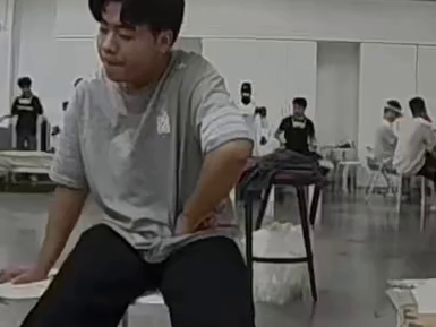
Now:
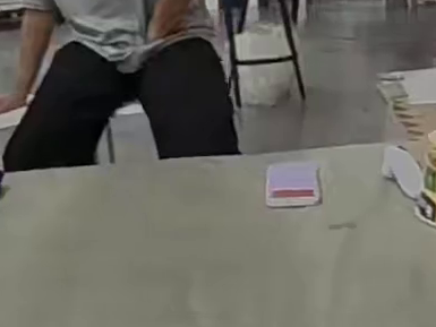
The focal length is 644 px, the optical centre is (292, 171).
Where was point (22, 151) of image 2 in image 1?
[40, 325]
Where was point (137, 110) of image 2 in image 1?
[158, 300]
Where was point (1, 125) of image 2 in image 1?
[21, 295]
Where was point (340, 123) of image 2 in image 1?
out of view
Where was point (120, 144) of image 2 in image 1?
out of view
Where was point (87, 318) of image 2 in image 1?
out of view
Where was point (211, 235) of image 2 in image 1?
out of view
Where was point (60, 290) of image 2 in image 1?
out of view
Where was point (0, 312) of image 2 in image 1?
out of view
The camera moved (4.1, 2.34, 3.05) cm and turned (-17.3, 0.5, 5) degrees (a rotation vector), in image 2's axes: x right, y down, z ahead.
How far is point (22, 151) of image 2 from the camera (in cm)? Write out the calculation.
In image 1: (40, 325)
Lens distortion: too large to triangulate
Estimated depth ≈ 133.1 cm
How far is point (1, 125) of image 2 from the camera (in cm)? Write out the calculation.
In image 1: (21, 295)
Lens distortion: too large to triangulate
Estimated depth ≈ 150.4 cm
